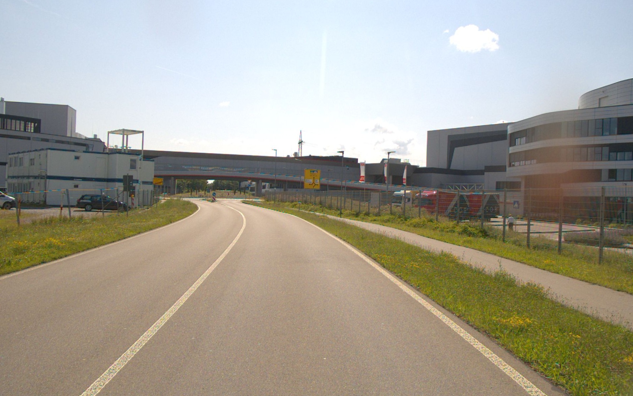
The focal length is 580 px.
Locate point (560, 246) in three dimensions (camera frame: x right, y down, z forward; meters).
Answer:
(7.77, 1.49, 18.39)

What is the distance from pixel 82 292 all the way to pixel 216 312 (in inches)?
112

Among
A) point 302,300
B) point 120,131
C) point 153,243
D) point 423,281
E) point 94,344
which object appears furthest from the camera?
point 120,131

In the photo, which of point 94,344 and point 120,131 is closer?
point 94,344

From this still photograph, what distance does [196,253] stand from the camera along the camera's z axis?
15.2m

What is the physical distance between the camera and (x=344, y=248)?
16.8 metres

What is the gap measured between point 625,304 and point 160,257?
391 inches

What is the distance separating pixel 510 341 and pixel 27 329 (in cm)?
534

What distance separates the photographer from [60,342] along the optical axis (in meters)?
6.11

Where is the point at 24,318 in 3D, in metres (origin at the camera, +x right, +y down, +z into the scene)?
(-3.63, 1.42, 7.14)

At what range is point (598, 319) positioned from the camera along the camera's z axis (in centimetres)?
794

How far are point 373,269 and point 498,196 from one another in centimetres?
1370

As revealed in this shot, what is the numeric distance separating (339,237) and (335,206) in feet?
106

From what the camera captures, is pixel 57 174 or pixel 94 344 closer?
pixel 94 344

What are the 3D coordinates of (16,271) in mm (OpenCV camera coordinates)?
(-5785, 1354, 11063)

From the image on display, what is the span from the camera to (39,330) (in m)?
6.60

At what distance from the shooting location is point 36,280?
10.2m

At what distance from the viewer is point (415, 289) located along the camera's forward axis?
379 inches

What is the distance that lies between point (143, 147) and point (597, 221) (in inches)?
2287

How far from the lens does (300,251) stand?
51.2 ft

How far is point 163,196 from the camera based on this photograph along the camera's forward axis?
2160 inches

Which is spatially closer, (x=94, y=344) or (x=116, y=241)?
(x=94, y=344)

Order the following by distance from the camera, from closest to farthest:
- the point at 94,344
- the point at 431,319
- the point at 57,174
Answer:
the point at 94,344 < the point at 431,319 < the point at 57,174
